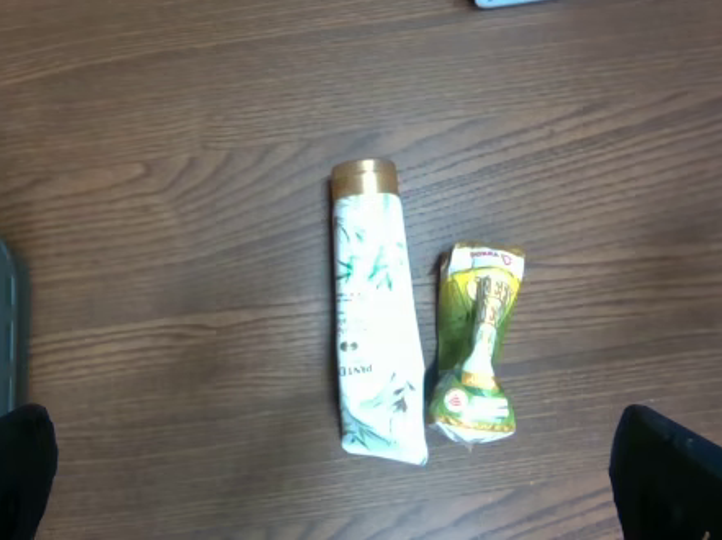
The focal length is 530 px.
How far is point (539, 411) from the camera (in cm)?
39.3
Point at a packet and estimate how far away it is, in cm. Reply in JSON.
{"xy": [482, 270], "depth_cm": 36.6}
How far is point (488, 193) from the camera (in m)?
0.414
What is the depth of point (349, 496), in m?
0.382
